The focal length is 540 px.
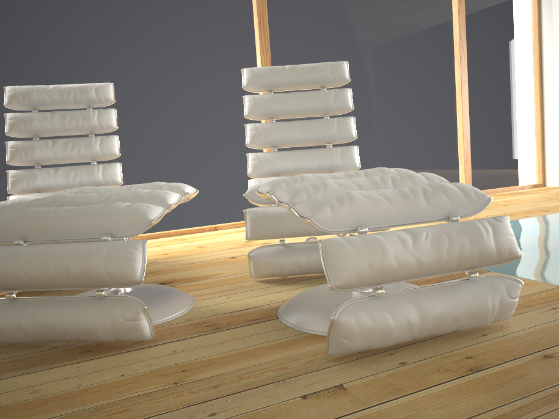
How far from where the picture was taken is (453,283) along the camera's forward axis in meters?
1.42

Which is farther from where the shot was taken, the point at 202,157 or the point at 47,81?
the point at 202,157

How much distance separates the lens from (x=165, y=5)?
11.6 feet

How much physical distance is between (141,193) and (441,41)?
11.8 ft

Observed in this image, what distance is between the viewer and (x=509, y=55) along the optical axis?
4.91 metres

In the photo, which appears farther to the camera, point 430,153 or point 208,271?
point 430,153

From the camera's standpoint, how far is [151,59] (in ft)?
11.5

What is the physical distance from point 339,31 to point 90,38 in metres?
1.83

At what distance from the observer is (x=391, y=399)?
1.11 metres

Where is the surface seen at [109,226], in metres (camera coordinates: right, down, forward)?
(-0.50, 0.05, 1.59)

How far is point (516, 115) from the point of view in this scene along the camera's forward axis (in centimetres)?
499

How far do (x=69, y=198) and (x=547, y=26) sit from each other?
478 cm

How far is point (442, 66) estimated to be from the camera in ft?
15.0

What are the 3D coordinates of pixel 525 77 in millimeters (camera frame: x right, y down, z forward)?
(2283, -1230, 5014)

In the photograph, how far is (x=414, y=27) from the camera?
4.42m

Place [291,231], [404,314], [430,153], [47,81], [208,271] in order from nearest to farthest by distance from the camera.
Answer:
[404,314] < [291,231] < [208,271] < [47,81] < [430,153]

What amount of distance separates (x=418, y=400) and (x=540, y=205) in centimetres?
322

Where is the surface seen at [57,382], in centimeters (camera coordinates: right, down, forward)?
(-54, 42, 132)

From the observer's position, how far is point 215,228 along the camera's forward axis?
376cm

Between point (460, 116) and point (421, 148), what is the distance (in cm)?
50

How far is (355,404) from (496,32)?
458 centimetres

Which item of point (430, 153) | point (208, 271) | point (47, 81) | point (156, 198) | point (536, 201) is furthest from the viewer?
point (430, 153)

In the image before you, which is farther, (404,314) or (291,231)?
(291,231)
